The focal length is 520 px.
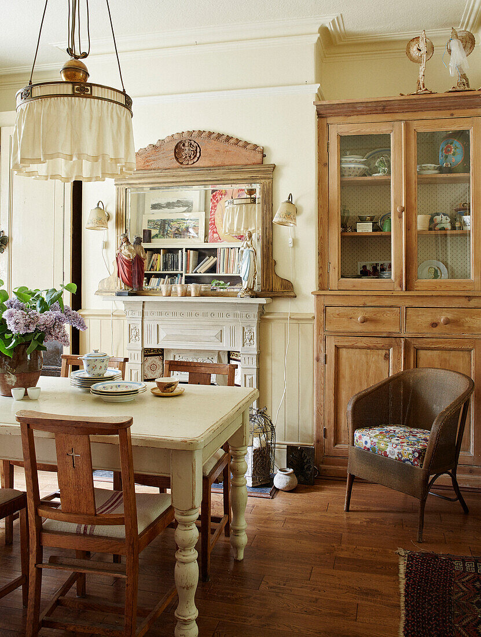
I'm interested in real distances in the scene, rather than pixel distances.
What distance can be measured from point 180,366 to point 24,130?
1394 millimetres

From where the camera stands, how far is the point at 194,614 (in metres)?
1.80

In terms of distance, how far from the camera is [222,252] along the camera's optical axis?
3.76 meters

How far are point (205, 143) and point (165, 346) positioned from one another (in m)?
1.50

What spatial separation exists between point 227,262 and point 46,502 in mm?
1969

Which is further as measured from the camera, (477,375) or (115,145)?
(477,375)

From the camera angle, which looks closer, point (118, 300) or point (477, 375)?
point (477, 375)

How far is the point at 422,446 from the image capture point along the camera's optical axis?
8.91 feet

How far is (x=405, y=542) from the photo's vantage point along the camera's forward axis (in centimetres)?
263

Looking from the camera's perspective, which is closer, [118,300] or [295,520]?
[295,520]

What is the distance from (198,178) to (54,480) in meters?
2.32

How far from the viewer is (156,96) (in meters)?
3.82

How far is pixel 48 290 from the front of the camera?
2.41m

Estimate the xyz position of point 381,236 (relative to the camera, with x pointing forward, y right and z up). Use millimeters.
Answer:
(3459, 942, 546)

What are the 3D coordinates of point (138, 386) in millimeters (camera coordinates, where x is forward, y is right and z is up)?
(2334, -459, -306)

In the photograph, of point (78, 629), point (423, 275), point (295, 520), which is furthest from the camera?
point (423, 275)

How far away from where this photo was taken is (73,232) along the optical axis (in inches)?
160

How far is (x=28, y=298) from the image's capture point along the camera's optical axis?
7.68ft

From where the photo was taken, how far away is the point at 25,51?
3.93 m

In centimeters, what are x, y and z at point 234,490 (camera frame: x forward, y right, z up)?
(240, -3, -80)

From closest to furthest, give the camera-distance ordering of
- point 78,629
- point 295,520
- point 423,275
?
1. point 78,629
2. point 295,520
3. point 423,275

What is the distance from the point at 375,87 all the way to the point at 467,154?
93 cm

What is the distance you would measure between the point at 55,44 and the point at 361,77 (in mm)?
2258
